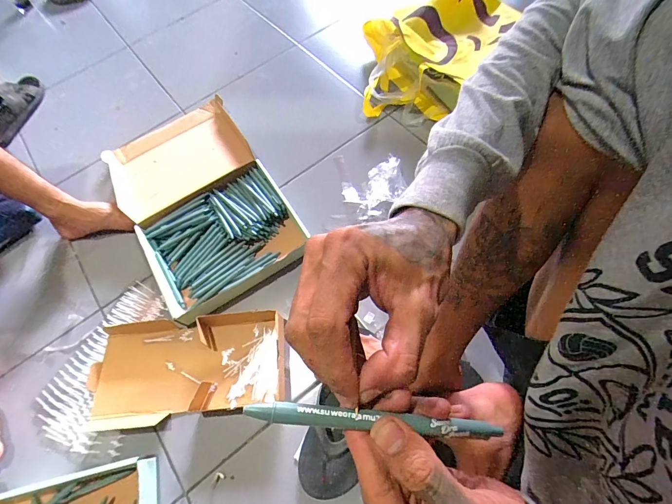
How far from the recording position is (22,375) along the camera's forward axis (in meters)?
0.656

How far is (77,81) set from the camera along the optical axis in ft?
3.203

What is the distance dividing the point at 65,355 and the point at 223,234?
0.386m

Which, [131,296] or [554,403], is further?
[131,296]

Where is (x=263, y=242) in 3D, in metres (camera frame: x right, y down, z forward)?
(-0.152, -0.021, 0.718)

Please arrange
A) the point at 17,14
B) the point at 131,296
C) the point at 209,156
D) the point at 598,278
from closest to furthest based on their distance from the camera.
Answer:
the point at 598,278, the point at 131,296, the point at 209,156, the point at 17,14

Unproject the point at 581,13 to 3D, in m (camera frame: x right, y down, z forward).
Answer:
(0.172, -0.167, 0.238)

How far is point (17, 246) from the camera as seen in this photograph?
0.778m

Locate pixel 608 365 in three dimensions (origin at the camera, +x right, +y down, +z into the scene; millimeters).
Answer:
(244, 101, 304)

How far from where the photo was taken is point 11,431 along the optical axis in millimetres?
610

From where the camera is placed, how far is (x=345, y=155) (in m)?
0.806

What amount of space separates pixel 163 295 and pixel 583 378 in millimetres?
674

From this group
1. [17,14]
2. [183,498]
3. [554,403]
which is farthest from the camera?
[17,14]

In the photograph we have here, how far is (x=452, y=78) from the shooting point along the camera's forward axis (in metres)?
0.750

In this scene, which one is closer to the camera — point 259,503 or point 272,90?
point 259,503

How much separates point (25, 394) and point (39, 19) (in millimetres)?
1324

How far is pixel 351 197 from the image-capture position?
0.725 meters

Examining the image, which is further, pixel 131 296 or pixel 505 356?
pixel 131 296

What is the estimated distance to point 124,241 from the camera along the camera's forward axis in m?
0.747

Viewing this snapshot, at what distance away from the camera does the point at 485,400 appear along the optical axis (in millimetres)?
480

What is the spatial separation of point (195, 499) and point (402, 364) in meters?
0.571

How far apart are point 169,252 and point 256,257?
18.5 cm

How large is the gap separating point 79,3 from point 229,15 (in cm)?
54.4
